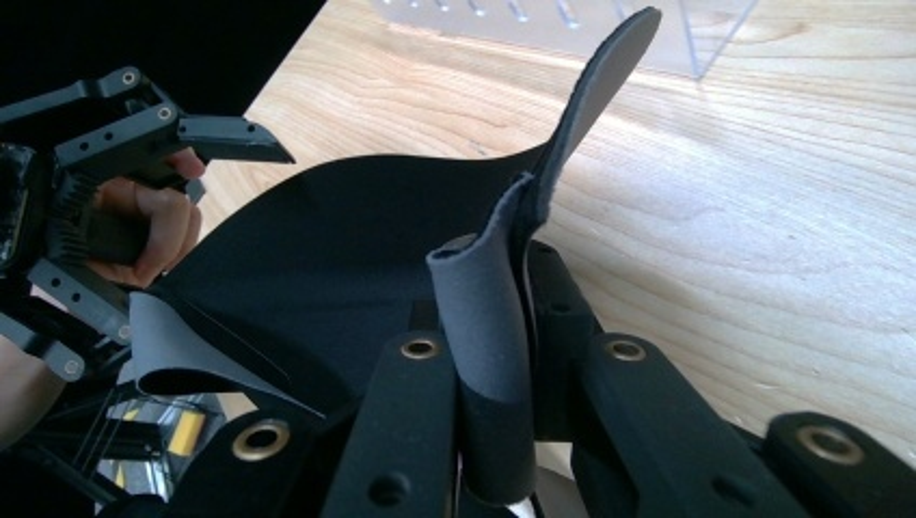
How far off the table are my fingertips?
11.2 cm
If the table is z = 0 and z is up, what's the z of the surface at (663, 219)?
0.0 cm
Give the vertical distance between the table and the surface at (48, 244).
15.6 cm
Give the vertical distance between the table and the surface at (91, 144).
16.2 cm
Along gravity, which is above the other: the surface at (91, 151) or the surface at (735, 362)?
the surface at (91, 151)
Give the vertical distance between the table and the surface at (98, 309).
14.0 cm
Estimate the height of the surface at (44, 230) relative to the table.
15.9 cm
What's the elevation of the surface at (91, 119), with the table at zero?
16.4 cm
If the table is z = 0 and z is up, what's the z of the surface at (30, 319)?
15.1 cm
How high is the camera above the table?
20.4 cm
